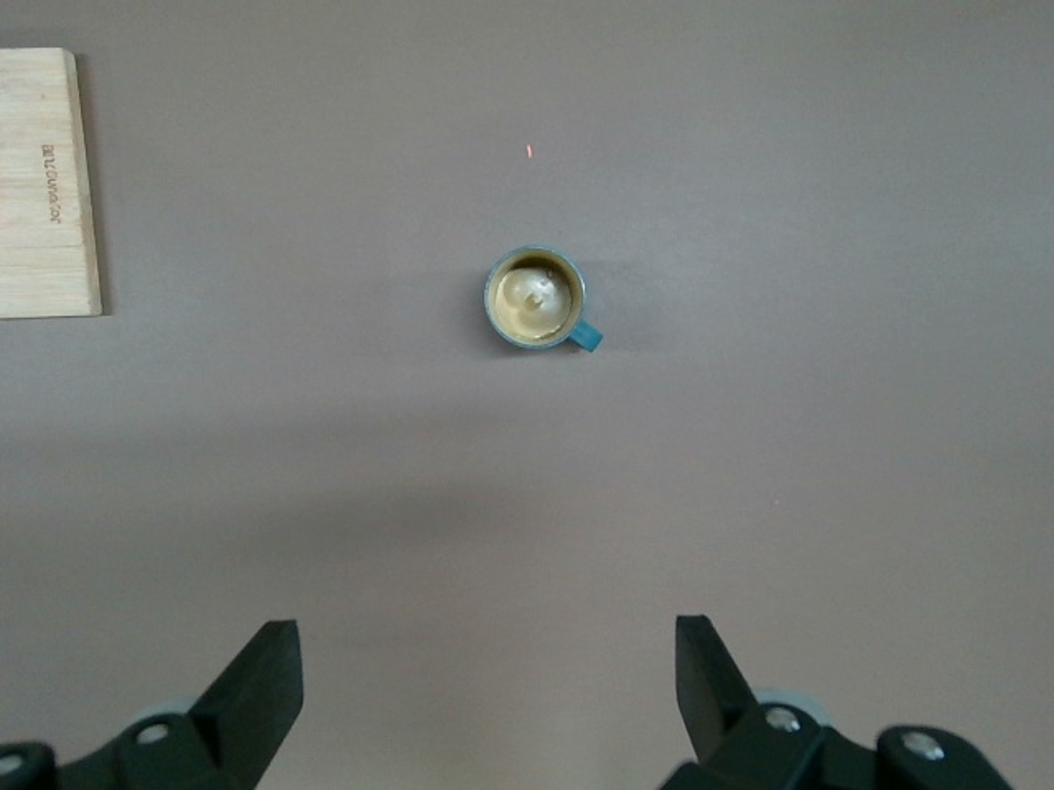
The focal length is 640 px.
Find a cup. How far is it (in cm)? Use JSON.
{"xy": [536, 288], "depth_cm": 60.5}
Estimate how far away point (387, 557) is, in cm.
63.8
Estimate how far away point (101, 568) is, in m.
0.64
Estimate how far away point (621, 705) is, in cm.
65.4
